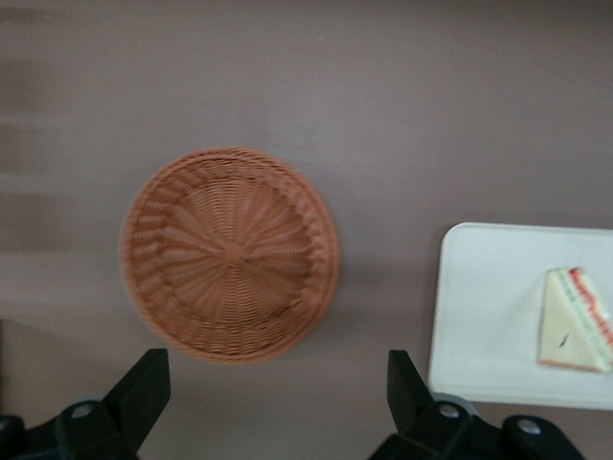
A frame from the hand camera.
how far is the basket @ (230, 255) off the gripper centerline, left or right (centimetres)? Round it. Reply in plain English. Lining my fingers up with the basket @ (230, 255) takes a sideways move of 10 centimetres to the left.
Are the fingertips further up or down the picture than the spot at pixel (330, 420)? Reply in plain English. In the picture, the fingertips appear further up.
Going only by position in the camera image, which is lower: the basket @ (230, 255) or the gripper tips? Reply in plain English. The gripper tips are lower in the camera image.
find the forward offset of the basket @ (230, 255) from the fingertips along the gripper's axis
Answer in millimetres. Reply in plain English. Ignoring sideways offset, the basket @ (230, 255) is ahead of the fingertips along the gripper's pointing direction by 369 millimetres.
